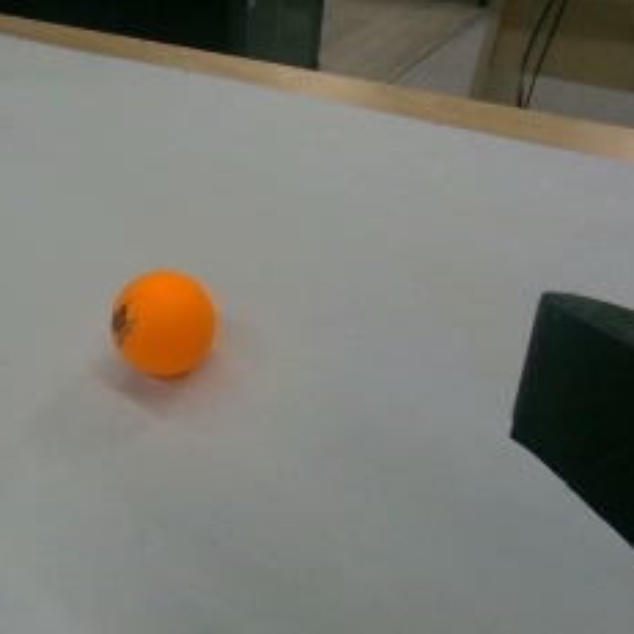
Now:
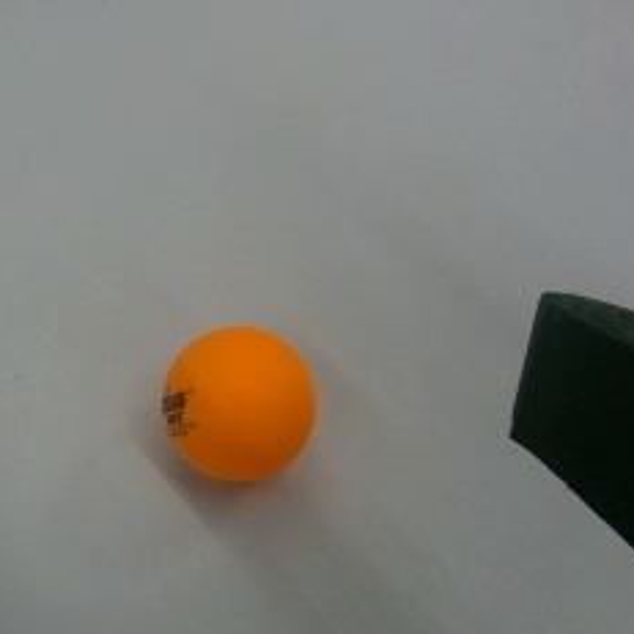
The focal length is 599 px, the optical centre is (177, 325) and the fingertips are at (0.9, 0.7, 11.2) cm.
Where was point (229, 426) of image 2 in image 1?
[157, 317]
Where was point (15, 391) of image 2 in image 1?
[0, 368]
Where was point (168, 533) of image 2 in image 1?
[124, 426]
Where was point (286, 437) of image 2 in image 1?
[196, 330]
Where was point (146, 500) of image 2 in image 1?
[108, 411]
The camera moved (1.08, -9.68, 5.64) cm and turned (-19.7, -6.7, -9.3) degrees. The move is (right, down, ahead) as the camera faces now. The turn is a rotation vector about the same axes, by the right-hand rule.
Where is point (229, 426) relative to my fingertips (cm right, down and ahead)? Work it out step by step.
In image 1: (157, 317)
Lens distortion: small
With the camera's turn undone = (157, 317) rotated by (19.7, 6.7, 9.3) degrees = (248, 104)
Disparity in y = 104 - 426 = -322 px
Pixels from centre = 104 - 325 = -221 px
Depth = (focal length × move down - pixels from centre × move ahead) / disparity = (599 × (-9.68) - (-221) × 5.64) / (-322) = (-5798.32 - (-1246.44)) / (-322) = -4551.88 / (-322) = 14.1 cm
Right of the camera = (x - centre x) × depth / focal length = (229 - 177) × 14.1 / 599 = 1.2 cm
Down from the camera = (y - centre y) × depth / focal length = (426 - 325) × 14.1 / 599 = 2.4 cm
From the fingertips = (right, down, depth) - fingertips = (1.2, 2.4, 14.1) - (0.9, 0.7, 11.2) = (0.3, 1.7, 2.9) cm
If I closed now, would that point be between the fingertips? no
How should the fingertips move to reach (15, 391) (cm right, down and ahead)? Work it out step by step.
In image 1: (0, 368)
Lens distortion: small
With the camera's turn undone = (0, 368) rotated by (19.7, 6.7, 9.3) degrees = (81, 136)
Disparity in y = 136 - 391 = -255 px
Pixels from centre = 136 - 325 = -189 px
Depth = (focal length × move down - pixels from centre × move ahead) / disparity = (599 × (-9.68) - (-189) × 5.64) / (-255) = (-5798.32 - (-1065.96)) / (-255) = -4732.36 / (-255) = 18.6 cm
Right of the camera = (x - centre x) × depth / focal length = (15 - 177) × 18.6 / 599 = -5.0 cm
Down from the camera = (y - centre y) × depth / focal length = (391 - 325) × 18.6 / 599 = 2.0 cm
From the fingertips = (right, down, depth) - fingertips = (-5.0, 2.0, 18.6) - (0.9, 0.7, 11.2) = (-5.9, 1.3, 7.4) cm
If I closed now, would that point be between the fingertips? no
